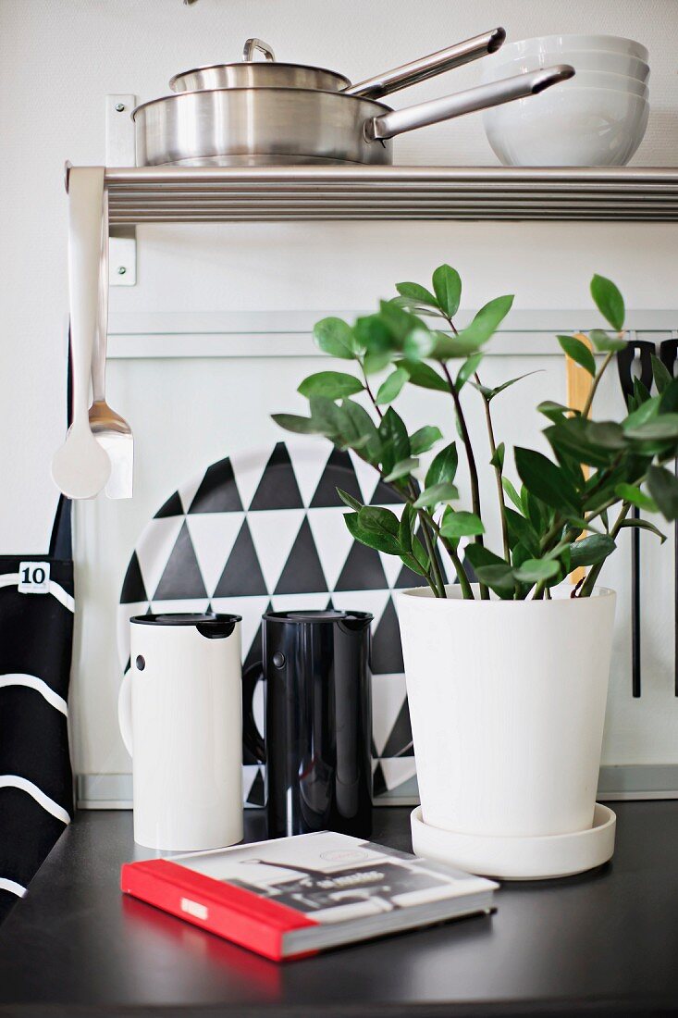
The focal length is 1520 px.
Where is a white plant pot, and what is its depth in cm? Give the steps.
Position in the image: (506, 710)
Edges: (499, 875), (502, 602)
Size in the image = √((502 - 499)² + (875 - 602)²) = 273 px
Actual size ≈ 23.1 cm
Depth = focal length × actual size / size in the image = 1520 × 23.1 / 273 = 128.6 cm
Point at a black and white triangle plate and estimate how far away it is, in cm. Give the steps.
Position in the image: (280, 568)
Edges: (201, 477), (417, 800)
Size in the image = √((417 - 201)² + (800 - 477)²) = 389 px
Actual size ≈ 40.1 cm
Depth = focal length × actual size / size in the image = 1520 × 40.1 / 389 = 156.7 cm
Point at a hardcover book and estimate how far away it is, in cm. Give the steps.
Position in the image: (307, 892)
Edges: (121, 886), (491, 895)
Size in the image = √((491 - 121)² + (895 - 886)²) = 370 px
Actual size ≈ 29.4 cm
Depth = focal length × actual size / size in the image = 1520 × 29.4 / 370 = 120.8 cm
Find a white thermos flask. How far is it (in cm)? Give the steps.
Position in the image: (183, 730)
Edges: (181, 614), (188, 850)
Size in the image = √((188 - 181)² + (850 - 614)²) = 236 px
Actual size ≈ 21.4 cm
Depth = focal length × actual size / size in the image = 1520 × 21.4 / 236 = 137.8 cm
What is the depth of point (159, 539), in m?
1.565
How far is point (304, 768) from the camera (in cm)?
140.2
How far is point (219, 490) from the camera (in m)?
1.572
